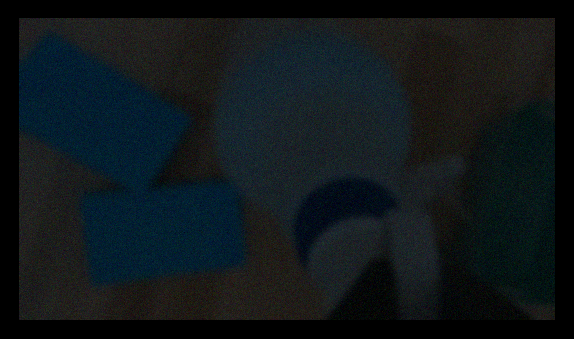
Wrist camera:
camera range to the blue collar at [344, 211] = 136 millimetres.
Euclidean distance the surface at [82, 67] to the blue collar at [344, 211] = 284 millimetres.
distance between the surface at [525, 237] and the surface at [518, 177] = 54 millimetres.
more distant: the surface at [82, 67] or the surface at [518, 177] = The surface at [518, 177].
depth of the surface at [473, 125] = 431 millimetres.
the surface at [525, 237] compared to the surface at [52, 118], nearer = The surface at [52, 118].
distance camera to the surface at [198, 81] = 396 millimetres.
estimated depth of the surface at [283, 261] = 411 millimetres.
